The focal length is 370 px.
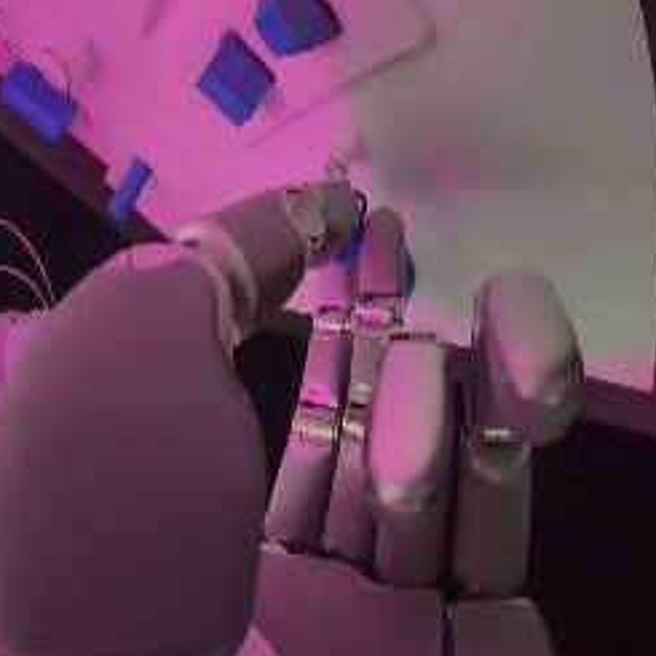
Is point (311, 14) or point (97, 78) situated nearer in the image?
point (311, 14)

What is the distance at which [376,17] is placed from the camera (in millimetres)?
88

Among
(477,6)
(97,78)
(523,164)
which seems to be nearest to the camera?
(477,6)

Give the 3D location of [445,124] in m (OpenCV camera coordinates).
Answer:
(0.041, -0.054, 0.114)

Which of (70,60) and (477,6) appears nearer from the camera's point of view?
(477,6)

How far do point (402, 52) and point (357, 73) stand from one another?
0.018m

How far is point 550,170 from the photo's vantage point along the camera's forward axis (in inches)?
4.13

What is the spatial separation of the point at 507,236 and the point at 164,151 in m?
0.211

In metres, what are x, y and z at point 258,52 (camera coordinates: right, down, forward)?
(-0.021, -0.079, 0.113)

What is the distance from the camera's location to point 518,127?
0.329ft

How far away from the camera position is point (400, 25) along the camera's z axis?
8.8 centimetres

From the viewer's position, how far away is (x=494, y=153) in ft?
0.370

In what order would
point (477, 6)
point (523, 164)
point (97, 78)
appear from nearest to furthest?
point (477, 6)
point (523, 164)
point (97, 78)

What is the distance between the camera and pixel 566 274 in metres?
0.135

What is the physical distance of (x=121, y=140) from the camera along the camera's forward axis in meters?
0.240

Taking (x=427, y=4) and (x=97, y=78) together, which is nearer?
(x=427, y=4)

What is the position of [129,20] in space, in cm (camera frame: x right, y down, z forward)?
(-8.0, -11.0, 11.9)

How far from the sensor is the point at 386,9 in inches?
3.35

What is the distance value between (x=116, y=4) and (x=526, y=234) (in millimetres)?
184

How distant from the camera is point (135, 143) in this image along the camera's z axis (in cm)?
23.0

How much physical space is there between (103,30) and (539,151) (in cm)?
19.7

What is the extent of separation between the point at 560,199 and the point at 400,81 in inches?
2.46

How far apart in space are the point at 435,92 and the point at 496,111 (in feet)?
0.065
